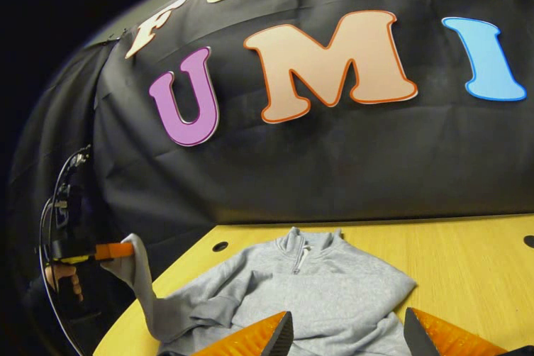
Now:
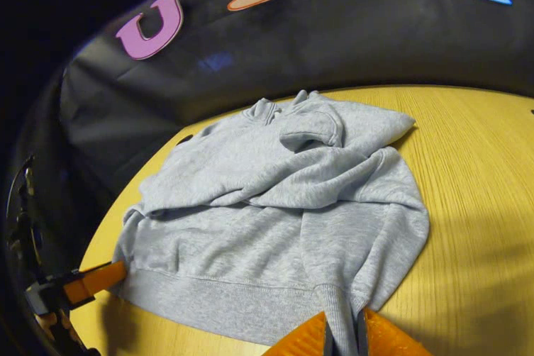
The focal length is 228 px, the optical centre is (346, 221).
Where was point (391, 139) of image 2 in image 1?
[394, 305]
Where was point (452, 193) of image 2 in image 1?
hidden
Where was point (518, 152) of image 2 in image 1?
[495, 301]
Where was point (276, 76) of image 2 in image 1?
[305, 204]
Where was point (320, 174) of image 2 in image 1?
[344, 340]
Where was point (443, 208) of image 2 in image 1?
out of view
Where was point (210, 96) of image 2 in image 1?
[244, 209]
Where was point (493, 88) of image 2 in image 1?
[494, 214]
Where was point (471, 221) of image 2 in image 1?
out of view
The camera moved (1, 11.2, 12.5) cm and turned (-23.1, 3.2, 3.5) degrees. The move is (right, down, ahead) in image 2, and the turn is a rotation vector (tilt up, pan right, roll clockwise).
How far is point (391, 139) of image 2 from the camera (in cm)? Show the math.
In image 1: (394, 305)
Lens distortion: too large to triangulate
Depth by eye ≈ 24.6 cm
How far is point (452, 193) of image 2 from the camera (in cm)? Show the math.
In image 1: hidden, so can't triangulate
Depth by eye ≈ 20.7 cm
